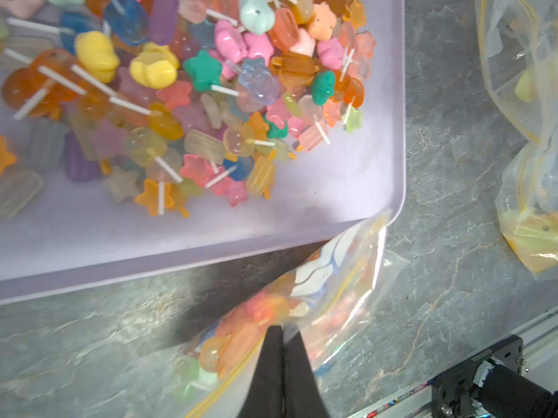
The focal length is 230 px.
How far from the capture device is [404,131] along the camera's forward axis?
22.7cm

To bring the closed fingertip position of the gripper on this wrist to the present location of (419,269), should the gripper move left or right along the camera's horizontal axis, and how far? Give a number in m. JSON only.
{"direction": "right", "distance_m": 0.161}

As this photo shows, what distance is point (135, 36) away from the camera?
0.133 meters

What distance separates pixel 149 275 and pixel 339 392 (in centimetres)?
21.8

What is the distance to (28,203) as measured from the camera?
135 millimetres

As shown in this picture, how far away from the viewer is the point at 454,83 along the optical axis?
10.54 inches

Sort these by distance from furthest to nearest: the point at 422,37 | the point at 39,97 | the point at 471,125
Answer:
1. the point at 471,125
2. the point at 422,37
3. the point at 39,97

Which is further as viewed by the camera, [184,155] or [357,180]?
[357,180]

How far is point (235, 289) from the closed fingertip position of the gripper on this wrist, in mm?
100

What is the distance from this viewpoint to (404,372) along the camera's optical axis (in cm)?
27.8

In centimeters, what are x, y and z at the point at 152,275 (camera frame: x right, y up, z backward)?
(-9.0, -4.4, -16.6)

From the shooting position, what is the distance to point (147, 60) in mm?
128

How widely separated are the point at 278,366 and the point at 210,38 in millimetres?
174

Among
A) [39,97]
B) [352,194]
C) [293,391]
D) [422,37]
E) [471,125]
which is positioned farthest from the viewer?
[471,125]

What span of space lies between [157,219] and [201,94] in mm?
84

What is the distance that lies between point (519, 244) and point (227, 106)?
1.316 ft

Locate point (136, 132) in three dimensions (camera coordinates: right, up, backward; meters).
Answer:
(-0.085, 0.043, -0.138)

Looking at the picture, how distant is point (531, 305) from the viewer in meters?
0.385

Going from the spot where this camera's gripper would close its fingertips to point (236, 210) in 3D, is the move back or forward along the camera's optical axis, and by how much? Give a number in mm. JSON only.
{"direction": "forward", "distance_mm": 86}

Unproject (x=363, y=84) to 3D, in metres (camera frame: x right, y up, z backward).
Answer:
(0.077, 0.107, -0.215)

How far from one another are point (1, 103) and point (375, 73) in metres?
0.267

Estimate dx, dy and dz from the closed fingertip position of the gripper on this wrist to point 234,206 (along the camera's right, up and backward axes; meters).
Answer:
(-0.033, 0.051, -0.084)

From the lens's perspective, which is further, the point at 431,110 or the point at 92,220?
the point at 431,110

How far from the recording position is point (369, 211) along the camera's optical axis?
0.763 feet

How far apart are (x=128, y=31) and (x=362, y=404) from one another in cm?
36.5

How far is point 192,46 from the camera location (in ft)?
0.482

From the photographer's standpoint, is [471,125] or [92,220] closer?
[92,220]
